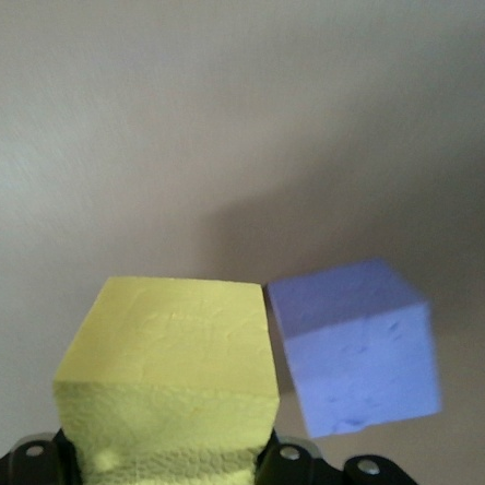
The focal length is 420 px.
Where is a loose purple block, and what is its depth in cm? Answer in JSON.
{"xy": [355, 350], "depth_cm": 18.5}
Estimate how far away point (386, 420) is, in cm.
19.8
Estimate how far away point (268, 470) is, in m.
0.107
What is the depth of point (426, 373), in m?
0.188
